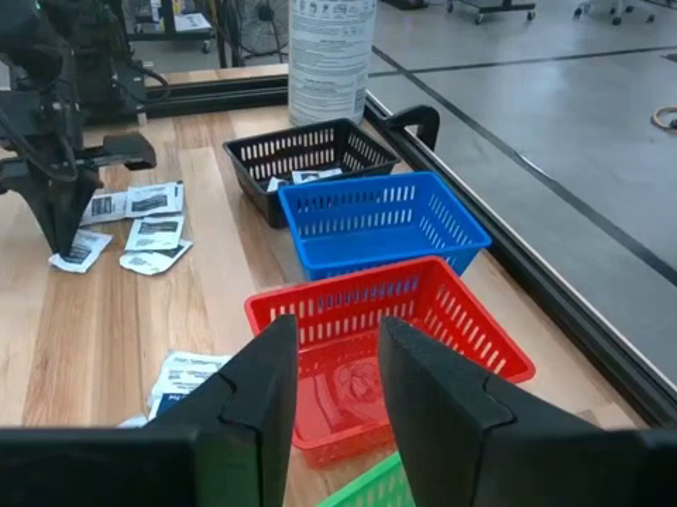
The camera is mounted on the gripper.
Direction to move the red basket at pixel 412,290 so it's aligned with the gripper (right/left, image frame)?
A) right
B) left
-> B
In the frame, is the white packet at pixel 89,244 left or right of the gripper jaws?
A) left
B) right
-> A
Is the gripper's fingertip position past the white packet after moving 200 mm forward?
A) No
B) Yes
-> A
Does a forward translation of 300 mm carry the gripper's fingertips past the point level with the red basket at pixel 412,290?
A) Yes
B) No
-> A
